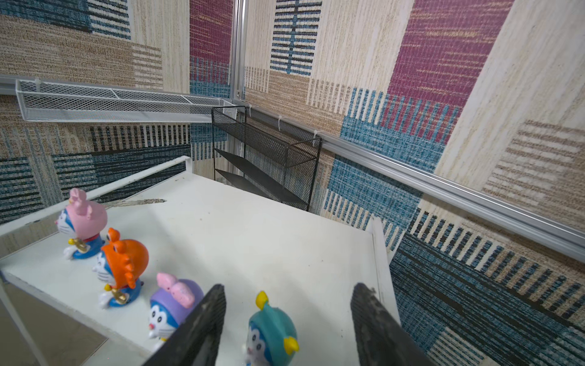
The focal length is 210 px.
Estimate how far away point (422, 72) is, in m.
0.37
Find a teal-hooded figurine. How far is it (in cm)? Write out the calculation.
Position in the image: (271, 343)
Edges: (248, 328), (295, 328)
Size in the image = 295 - 248 = 47 px
Actual size ≈ 2.5 cm
Distance = focal length × actual size / size in the image = 210 × 2.5 / 47 = 11.2 cm
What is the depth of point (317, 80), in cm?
52.0
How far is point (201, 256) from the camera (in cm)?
19.1
